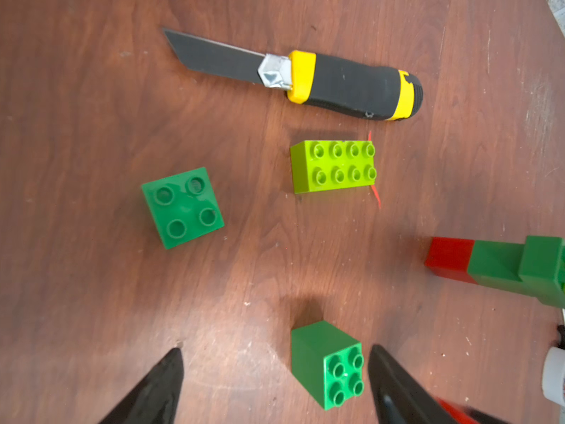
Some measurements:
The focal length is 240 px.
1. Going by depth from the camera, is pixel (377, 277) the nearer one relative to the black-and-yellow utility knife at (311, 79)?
nope
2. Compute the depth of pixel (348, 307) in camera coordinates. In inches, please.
8 inches
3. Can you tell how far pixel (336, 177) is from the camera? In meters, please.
0.17 meters
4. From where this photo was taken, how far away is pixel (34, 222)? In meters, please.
0.11 meters
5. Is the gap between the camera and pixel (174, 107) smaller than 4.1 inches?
nope
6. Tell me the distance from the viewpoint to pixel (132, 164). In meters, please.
0.12 meters
